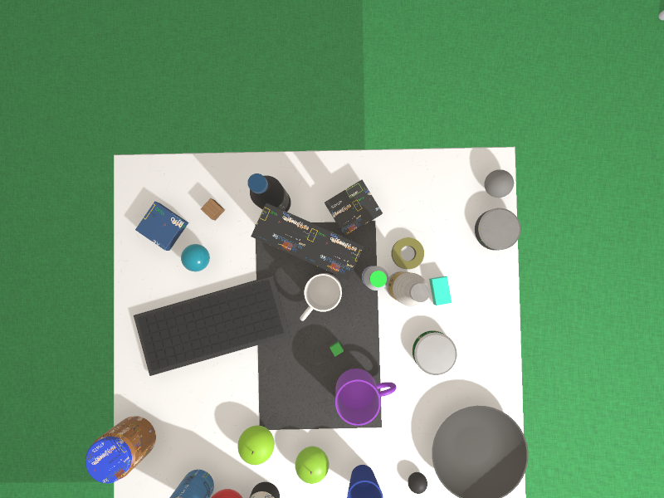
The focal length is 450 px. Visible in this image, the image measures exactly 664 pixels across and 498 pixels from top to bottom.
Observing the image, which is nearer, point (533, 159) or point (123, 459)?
point (123, 459)

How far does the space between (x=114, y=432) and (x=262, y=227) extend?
19.44 inches

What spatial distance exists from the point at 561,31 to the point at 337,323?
53.06 inches

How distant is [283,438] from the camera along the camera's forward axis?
93.9 centimetres

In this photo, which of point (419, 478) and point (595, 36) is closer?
point (419, 478)

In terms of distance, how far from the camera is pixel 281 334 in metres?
0.931

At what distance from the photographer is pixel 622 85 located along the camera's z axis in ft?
5.099

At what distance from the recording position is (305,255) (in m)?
0.724

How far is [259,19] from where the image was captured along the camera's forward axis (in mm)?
1582

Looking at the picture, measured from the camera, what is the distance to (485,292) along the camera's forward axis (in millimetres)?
942

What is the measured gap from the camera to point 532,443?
151.8cm

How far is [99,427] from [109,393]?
0.117 metres

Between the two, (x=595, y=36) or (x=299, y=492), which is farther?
(x=595, y=36)

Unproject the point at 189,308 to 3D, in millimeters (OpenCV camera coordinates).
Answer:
(-293, 122, 933)

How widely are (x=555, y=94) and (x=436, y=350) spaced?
113.0 cm

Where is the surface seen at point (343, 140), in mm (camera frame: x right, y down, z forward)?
(39, -374, 1563)

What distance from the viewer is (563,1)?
156.7 centimetres
